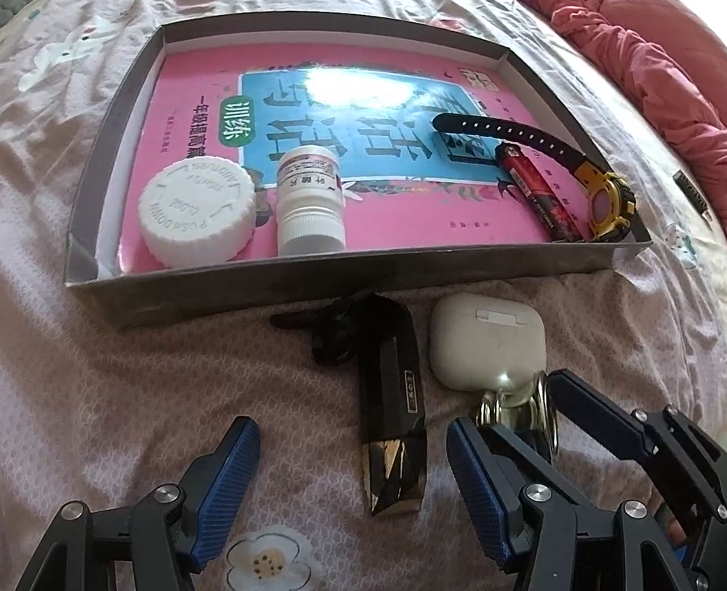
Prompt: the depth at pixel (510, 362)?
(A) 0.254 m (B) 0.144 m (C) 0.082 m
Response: (B)

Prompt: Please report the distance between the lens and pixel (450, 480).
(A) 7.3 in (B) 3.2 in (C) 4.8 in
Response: (C)

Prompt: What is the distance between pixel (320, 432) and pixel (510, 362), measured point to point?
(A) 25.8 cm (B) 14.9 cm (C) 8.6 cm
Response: (C)

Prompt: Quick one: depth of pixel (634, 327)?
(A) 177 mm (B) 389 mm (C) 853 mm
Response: (A)

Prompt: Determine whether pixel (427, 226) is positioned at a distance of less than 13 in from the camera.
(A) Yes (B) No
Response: (A)

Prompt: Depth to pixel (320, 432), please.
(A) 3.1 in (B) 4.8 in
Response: (B)

